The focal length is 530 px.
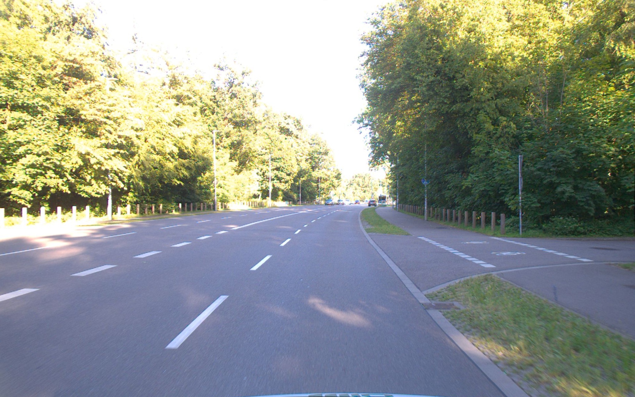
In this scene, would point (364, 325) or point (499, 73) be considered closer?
point (364, 325)

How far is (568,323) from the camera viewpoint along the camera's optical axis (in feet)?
21.5

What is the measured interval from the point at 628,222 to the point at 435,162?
49.5 feet

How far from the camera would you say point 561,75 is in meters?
24.2

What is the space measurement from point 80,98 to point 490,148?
22.1m

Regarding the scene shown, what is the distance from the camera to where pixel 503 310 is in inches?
287

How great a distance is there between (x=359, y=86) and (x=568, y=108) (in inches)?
2188

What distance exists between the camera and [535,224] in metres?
22.3

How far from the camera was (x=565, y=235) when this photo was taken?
69.3 ft

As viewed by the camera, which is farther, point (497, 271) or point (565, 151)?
point (565, 151)

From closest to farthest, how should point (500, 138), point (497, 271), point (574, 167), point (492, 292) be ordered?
point (492, 292), point (497, 271), point (574, 167), point (500, 138)

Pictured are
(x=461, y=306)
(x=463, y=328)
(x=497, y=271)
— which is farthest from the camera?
(x=497, y=271)

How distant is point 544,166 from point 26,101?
81.7 ft

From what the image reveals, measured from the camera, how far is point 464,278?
10257 millimetres

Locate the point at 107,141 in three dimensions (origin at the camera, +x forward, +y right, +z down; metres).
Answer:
(30.16, -12.13, -2.90)

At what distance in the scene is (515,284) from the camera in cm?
954

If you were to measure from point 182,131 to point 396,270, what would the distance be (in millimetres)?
33190

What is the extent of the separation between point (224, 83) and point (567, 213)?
59.5m

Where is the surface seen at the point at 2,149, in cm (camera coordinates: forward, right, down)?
(2534, -1521, -207)

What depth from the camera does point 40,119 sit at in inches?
1067

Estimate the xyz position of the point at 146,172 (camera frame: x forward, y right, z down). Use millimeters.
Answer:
(37028, -12260, -1524)

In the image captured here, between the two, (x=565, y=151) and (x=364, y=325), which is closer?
(x=364, y=325)

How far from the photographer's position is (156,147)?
39.3m
